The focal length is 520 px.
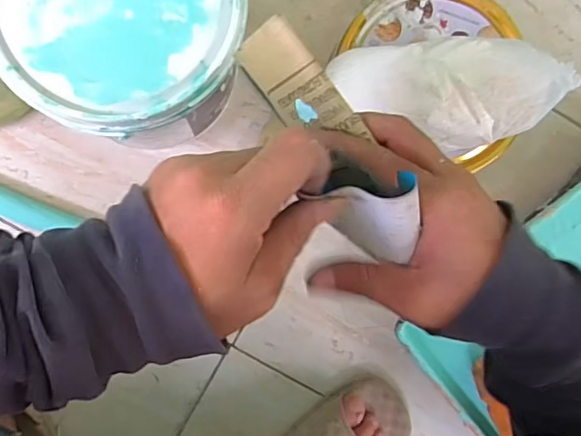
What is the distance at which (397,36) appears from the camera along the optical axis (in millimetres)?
493

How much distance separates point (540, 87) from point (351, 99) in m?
0.144

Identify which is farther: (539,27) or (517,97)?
(539,27)

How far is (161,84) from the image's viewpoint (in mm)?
348

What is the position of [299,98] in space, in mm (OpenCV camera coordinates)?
(5, -67, 291)

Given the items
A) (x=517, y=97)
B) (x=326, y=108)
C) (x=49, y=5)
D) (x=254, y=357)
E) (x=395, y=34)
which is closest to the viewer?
(x=326, y=108)

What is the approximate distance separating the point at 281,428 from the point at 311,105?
1.296 feet

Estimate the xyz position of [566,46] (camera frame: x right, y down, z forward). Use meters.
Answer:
(0.304, -0.190, 0.583)

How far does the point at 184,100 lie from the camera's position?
1.142 feet

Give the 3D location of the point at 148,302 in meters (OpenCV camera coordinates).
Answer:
(-0.054, 0.032, 0.198)

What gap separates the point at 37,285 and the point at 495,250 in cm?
20.4

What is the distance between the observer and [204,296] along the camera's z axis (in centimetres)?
19.9

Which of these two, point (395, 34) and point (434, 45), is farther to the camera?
point (395, 34)

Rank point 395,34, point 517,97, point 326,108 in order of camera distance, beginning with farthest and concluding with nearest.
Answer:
1. point 395,34
2. point 517,97
3. point 326,108

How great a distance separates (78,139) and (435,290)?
40.8 cm

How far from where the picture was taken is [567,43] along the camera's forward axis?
22.91 inches

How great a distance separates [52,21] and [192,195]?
22.4cm

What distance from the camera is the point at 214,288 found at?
199mm

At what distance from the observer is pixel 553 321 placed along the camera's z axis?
25.8 cm

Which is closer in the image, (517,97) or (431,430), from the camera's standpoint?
(517,97)

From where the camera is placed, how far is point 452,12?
1.636 ft

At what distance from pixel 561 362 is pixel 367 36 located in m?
0.335

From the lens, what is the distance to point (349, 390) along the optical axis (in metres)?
0.553
